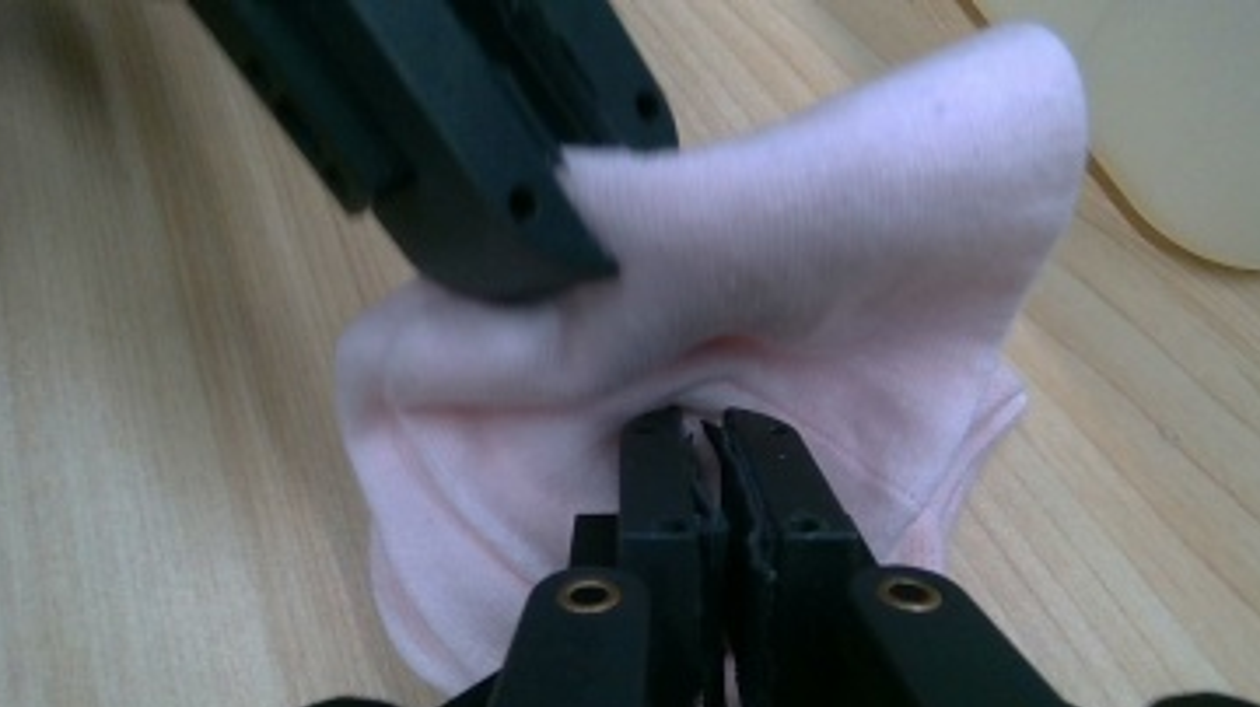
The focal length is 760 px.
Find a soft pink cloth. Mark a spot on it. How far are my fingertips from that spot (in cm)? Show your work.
Where the fingertips would meet: at (696, 464), depth ≈ 11.2 cm
Soft pink cloth: at (831, 243), depth ≈ 7.0 cm
Forward = object depth − fingertip depth = 7.0 − 11.2 = -4.2 cm
Right of the fingertips ≈ 0.9 cm
Down from the fingertips ≈ -2.3 cm
Total distance = √(forward² + right² + down²) = √((-4.2)² + 0.9² + (-2.3)²) = 4.9 cm
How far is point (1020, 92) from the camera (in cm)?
6.9
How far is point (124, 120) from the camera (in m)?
0.144
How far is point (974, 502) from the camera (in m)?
0.127
